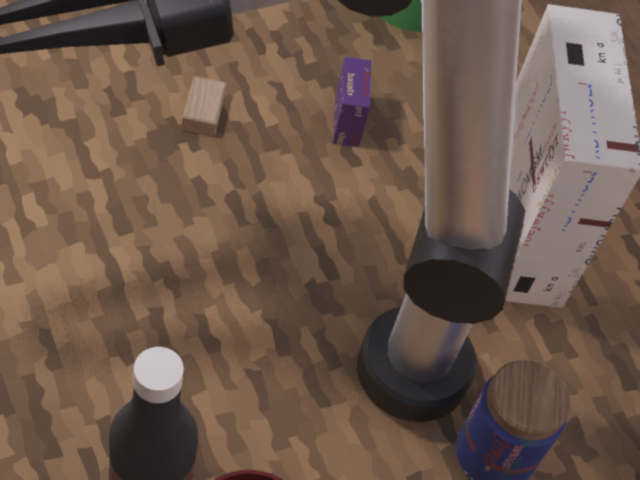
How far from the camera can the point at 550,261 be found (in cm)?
101.8

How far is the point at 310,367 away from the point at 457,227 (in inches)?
9.99

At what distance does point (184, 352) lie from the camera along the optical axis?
3.259ft

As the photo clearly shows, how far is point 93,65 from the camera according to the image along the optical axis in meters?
1.16

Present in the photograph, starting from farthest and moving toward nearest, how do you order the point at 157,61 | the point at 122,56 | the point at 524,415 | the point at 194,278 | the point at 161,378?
the point at 122,56, the point at 194,278, the point at 524,415, the point at 157,61, the point at 161,378

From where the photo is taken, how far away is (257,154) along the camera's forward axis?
1129mm

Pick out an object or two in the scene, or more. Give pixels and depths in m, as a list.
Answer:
- box (570, 149): 0.914 m
- jar (513, 422): 0.877 m

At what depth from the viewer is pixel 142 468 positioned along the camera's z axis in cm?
77.5

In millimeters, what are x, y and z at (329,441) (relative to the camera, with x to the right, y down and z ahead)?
(8, 165, 965)

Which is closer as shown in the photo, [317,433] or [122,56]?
[317,433]

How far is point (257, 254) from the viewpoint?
106.2cm

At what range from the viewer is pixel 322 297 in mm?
1045

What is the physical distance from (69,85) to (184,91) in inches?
4.37

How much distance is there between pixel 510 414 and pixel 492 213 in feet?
0.57

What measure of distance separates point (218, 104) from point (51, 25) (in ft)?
1.02

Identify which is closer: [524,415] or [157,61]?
[157,61]

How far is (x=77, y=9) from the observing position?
33.94 inches

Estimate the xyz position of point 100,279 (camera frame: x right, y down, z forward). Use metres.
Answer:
(-0.190, 0.034, 1.023)
